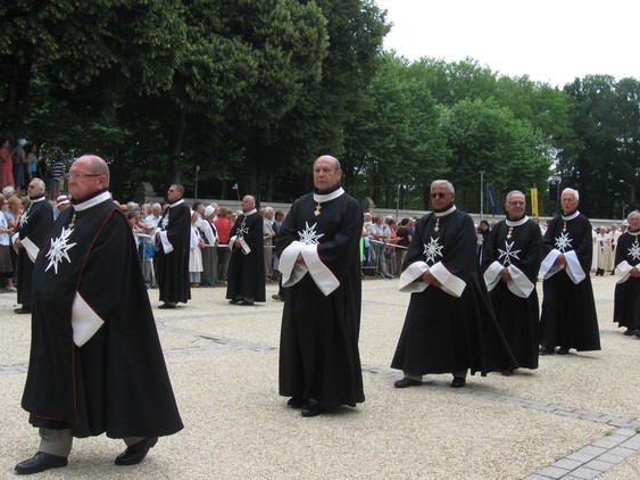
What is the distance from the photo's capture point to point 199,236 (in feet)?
57.1

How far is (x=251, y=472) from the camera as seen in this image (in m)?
4.56

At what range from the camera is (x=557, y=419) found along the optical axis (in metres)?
6.17

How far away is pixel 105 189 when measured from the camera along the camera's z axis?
4.71 meters

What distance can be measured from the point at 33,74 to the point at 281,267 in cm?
2168

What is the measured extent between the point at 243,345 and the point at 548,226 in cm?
447

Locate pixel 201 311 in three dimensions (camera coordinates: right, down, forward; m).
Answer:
(-2.00, 1.20, 12.97)

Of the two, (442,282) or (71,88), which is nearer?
(442,282)

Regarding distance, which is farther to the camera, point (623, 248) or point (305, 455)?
point (623, 248)

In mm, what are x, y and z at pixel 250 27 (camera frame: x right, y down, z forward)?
(-2571, -7857, 28374)

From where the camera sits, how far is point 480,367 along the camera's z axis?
24.1 ft

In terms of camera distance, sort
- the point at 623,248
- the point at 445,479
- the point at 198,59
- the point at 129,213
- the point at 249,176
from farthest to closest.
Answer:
the point at 249,176
the point at 198,59
the point at 129,213
the point at 623,248
the point at 445,479

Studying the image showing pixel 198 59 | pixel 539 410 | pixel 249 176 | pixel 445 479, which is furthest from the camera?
pixel 249 176

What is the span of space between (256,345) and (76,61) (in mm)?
14544

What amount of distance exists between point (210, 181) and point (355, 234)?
39.5 meters

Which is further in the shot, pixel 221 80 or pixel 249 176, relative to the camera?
pixel 249 176

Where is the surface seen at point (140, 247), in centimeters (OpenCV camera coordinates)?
(-396, 16, 1685)

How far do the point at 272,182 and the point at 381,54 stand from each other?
10.4 m

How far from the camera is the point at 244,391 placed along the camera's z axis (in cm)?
677

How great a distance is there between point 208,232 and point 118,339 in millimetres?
13690

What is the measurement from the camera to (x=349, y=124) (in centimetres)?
4623

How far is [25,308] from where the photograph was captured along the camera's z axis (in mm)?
11626

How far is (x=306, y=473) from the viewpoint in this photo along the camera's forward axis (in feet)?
15.0
